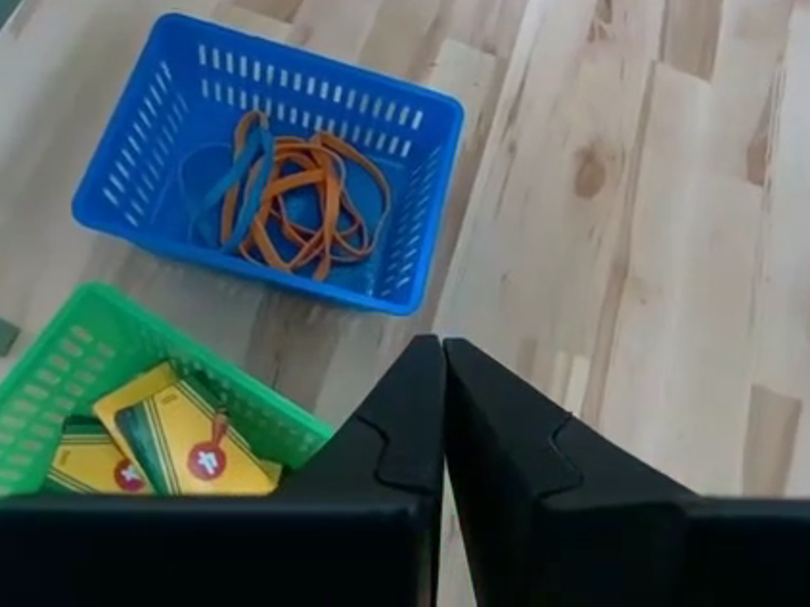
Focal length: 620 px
### For the blue basket at (213, 73), is its width over 7 centimeters? Return a boolean.
True

### Kindly provide the distance between the blue basket at (213, 73) and the green basket at (102, 341). No need to be exact.
14 centimeters

### Looking at this photo, what's the depth of the green basket at (102, 341)? No need to be exact.
27 centimeters

